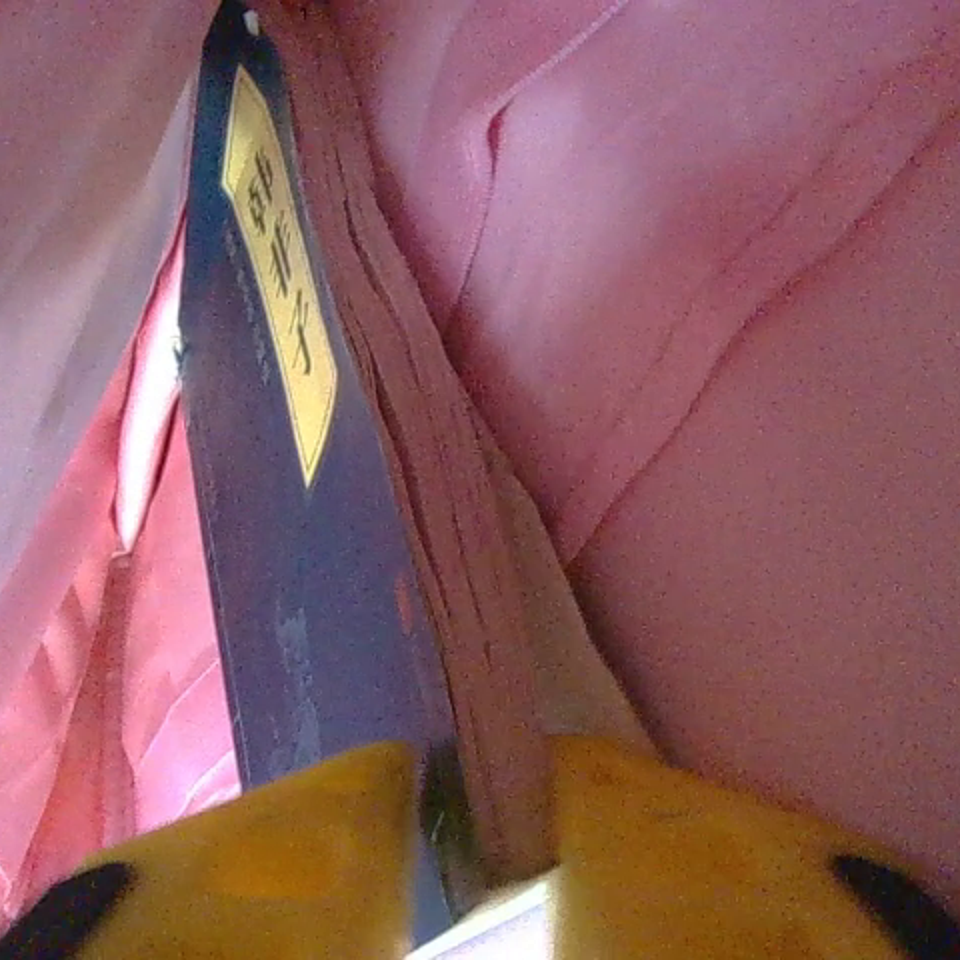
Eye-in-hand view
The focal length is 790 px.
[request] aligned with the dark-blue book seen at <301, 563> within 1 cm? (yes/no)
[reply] no
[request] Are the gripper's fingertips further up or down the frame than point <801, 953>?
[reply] up
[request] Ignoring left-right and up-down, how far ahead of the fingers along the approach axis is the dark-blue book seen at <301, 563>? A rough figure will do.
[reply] 5 cm
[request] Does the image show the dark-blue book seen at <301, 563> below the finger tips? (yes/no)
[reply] no
